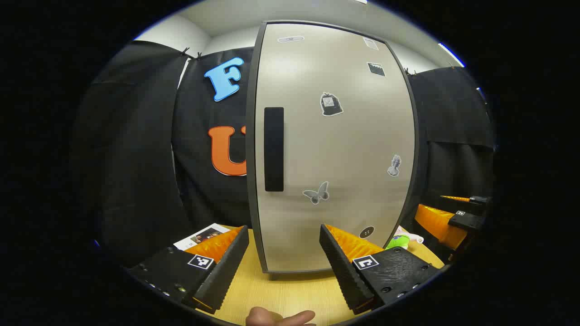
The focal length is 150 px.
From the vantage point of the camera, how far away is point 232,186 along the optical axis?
691 mm

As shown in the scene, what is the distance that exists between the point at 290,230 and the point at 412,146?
35.2 centimetres

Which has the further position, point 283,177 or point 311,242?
point 311,242

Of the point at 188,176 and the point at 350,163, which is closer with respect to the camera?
the point at 350,163

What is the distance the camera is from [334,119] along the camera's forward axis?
0.23 metres

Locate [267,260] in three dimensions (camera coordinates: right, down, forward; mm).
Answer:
(-52, 271, 288)

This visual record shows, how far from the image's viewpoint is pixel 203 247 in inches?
3.31

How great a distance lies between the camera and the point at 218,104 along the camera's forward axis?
662mm

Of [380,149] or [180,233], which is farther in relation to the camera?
[180,233]

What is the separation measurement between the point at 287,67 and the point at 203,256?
1.031 ft

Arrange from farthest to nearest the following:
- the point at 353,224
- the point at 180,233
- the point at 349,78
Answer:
the point at 180,233
the point at 353,224
the point at 349,78

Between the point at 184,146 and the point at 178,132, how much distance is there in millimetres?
101

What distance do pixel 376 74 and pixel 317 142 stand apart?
0.23 metres

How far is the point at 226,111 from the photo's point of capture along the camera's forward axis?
667 millimetres

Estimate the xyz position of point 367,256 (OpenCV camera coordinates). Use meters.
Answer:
(0.053, 0.070, 0.067)

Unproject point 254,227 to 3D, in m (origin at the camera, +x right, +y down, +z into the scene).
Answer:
(-0.068, 0.141, 0.261)

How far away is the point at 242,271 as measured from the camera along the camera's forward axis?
39.2cm

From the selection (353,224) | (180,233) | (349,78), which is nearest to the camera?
(349,78)

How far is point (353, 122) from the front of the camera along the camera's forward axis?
0.23m

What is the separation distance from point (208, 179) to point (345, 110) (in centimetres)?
72.5

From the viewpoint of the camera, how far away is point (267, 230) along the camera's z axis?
264mm

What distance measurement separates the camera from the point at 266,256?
0.28m

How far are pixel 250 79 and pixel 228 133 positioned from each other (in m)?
0.52
